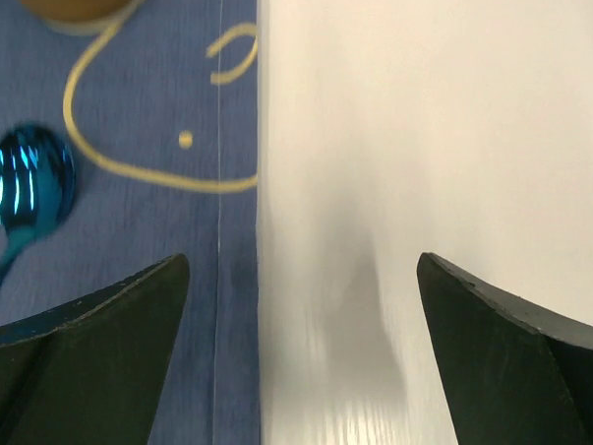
how far forward must the claw go to be level with the cup at column 78, row 2
12.1 cm.
Along the gripper's pointing direction, how far is the fingertip plane from the spoon at column 35, row 164?
4.0 cm.
Would the gripper have to move left or right to meet the cup at column 78, row 2?
Left.
Which direction and how far sideways to align the fingertips with the spoon at column 35, row 164?
11.5 cm to the left.
